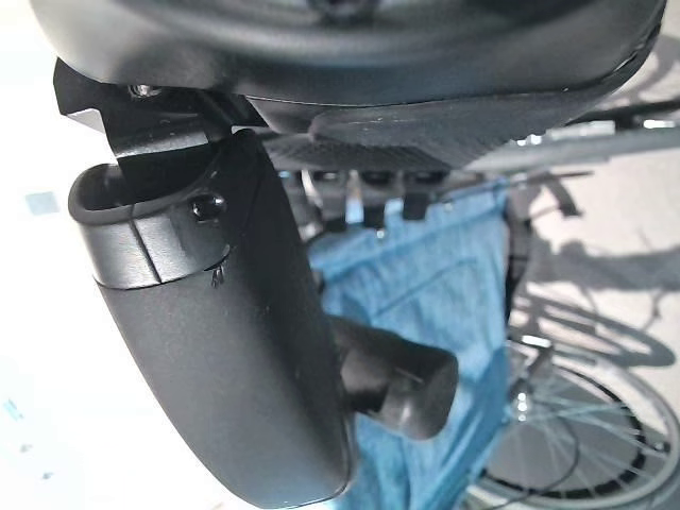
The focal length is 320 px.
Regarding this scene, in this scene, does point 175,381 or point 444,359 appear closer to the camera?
point 175,381

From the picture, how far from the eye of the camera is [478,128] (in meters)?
0.066

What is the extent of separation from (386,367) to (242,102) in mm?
89

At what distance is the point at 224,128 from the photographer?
0.064 meters

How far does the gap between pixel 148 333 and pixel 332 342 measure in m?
0.045

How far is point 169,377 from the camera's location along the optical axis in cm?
7.2

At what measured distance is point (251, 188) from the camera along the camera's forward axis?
66 millimetres

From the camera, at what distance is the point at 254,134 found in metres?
0.072

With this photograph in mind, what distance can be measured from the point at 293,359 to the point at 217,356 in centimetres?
1.7

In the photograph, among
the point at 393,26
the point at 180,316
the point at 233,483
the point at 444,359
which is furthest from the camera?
the point at 444,359

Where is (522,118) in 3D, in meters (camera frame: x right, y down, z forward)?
(0.036, -0.029, 0.062)

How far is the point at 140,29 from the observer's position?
4.5 cm

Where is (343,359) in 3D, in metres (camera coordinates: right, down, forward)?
(0.002, 0.031, 0.107)

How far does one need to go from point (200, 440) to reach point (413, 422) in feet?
0.236

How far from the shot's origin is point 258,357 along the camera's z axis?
0.071 metres

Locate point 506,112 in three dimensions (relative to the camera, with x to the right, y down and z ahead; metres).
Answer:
(0.032, -0.029, 0.060)

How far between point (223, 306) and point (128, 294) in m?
0.018

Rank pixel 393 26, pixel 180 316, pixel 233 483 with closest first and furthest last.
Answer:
pixel 393 26 → pixel 180 316 → pixel 233 483

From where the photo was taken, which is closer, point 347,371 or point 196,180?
point 196,180

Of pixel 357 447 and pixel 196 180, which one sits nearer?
pixel 196 180

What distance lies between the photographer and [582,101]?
0.058 meters

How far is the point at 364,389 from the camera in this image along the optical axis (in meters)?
0.105

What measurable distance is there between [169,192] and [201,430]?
5.8 centimetres
